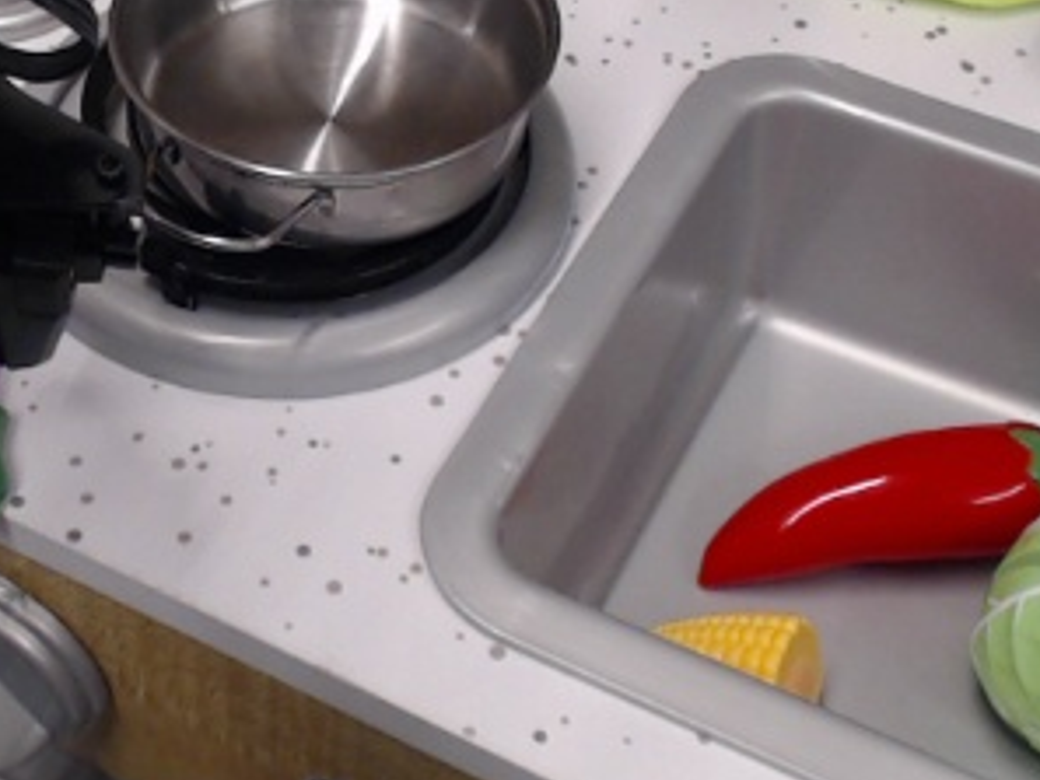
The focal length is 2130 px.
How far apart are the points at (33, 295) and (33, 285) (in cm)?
0.4
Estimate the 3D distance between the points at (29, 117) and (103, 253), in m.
0.03
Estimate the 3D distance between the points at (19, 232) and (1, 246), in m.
0.005
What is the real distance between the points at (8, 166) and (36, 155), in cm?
0.5
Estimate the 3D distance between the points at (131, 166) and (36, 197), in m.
0.02
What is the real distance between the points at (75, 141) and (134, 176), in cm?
1.3
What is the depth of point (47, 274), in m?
0.39
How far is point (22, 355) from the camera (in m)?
0.42
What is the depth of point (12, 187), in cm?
38.0
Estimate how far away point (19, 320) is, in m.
0.41
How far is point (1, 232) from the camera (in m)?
0.40
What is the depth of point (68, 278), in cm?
39.6
